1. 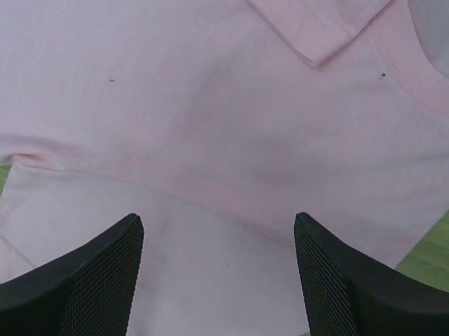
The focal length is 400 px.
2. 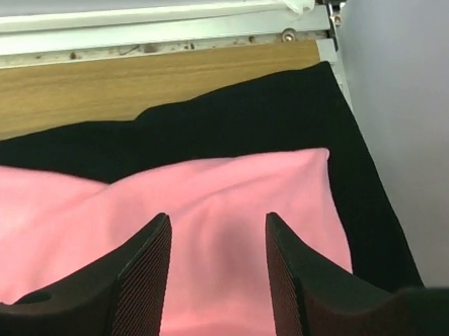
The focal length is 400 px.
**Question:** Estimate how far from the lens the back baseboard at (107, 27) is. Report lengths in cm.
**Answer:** 30.1

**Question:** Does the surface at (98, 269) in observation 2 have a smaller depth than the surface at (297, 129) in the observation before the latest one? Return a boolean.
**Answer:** true

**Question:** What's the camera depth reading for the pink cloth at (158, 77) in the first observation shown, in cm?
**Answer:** 22.0

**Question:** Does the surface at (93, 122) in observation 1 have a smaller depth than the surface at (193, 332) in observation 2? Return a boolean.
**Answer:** false

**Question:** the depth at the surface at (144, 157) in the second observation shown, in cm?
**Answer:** 23.0

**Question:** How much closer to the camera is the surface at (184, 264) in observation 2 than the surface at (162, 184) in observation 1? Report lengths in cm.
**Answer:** 3.6

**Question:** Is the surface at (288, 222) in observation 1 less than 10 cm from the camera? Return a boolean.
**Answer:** false

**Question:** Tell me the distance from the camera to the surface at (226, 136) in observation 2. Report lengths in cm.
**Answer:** 23.5

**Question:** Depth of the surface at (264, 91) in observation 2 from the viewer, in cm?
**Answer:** 24.3

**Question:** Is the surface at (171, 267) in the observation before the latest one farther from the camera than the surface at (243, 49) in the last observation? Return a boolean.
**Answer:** false

